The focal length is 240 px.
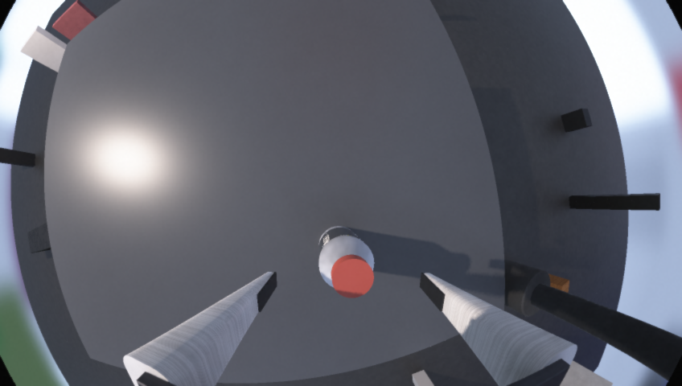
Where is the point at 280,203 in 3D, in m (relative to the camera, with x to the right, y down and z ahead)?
(-0.073, 0.012, 0.275)

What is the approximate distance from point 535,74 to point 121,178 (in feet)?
8.570

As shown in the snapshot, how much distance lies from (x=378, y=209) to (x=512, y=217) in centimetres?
156.1

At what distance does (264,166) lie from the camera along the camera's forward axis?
0.901 ft

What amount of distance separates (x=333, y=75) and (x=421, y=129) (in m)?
0.139

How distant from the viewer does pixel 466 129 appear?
0.990 ft

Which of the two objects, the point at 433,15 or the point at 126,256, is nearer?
the point at 126,256

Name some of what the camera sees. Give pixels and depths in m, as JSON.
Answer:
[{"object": "bottle", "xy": [349, 265], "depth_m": 0.158}]

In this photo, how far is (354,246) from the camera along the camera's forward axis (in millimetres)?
185

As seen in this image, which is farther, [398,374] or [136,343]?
[398,374]

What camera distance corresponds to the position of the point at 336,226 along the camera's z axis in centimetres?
27.9

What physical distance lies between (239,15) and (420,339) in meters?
0.572

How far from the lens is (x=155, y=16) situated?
0.258 m

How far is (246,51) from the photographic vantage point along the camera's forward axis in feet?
0.902

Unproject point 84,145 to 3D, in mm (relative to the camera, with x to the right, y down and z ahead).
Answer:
(-474, -89, 240)

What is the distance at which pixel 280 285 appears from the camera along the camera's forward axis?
0.272 meters

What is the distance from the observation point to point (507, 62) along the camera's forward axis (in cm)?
137.8
